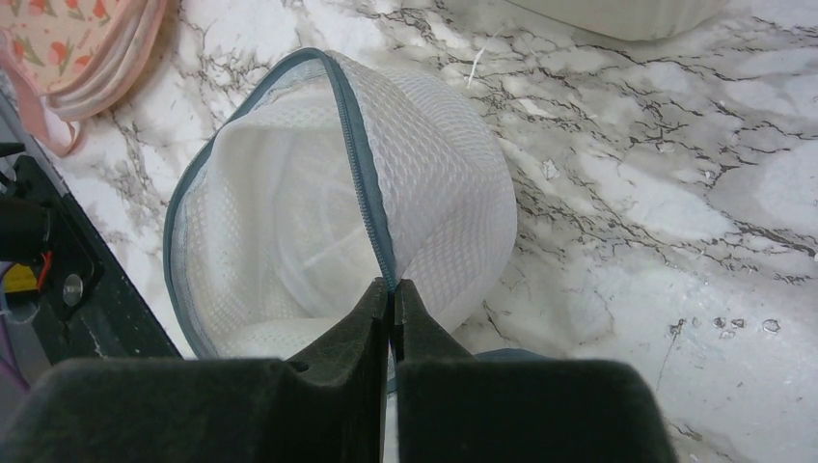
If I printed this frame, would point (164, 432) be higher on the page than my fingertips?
no
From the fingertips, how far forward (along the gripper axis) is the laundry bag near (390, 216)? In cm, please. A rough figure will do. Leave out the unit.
1
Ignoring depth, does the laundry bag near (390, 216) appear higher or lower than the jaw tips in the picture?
higher
